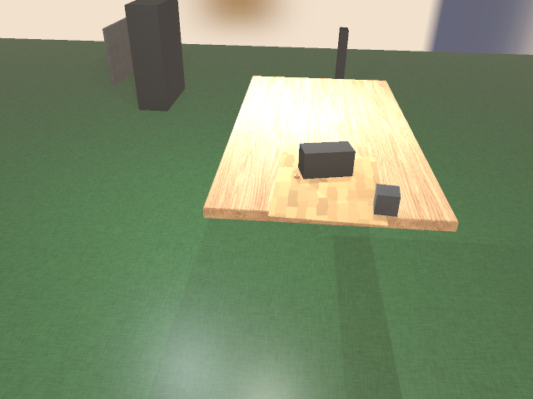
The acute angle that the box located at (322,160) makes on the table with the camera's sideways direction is 8°.
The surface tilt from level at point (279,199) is 0°.
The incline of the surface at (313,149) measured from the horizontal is 1°.
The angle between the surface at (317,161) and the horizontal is 90°.
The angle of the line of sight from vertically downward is 59°.
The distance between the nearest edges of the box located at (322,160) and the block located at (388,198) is 4.9 inches.
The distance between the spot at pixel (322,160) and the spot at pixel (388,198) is 7.8 inches.
